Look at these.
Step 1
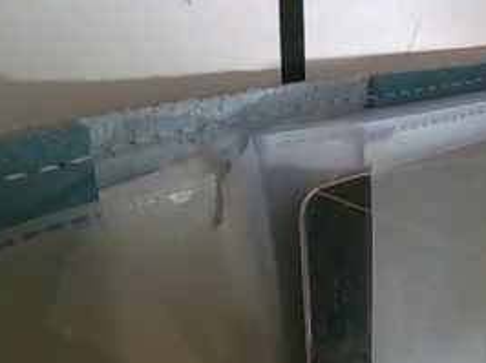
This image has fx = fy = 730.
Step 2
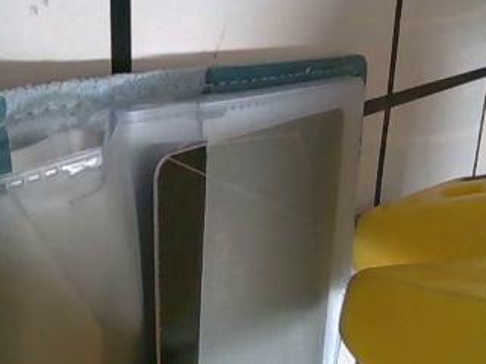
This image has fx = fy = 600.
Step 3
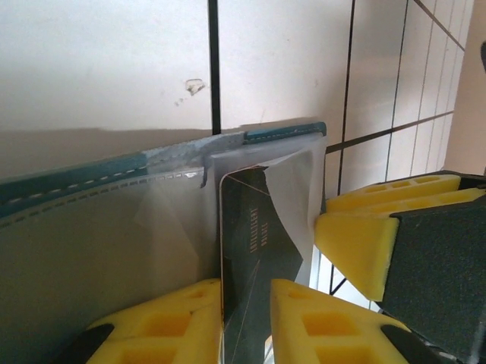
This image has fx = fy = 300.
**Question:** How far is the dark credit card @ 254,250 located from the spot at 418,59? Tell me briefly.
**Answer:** roughly 26.9cm

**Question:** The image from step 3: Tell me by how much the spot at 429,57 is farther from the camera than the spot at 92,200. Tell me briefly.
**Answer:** 23.7cm, approximately.

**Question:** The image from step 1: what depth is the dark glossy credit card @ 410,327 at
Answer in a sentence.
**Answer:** It's 9.5cm away.

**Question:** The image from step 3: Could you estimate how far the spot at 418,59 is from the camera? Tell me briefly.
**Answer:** Looks like 27.1cm.

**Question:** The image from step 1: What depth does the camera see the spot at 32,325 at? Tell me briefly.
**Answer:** 7.1cm.

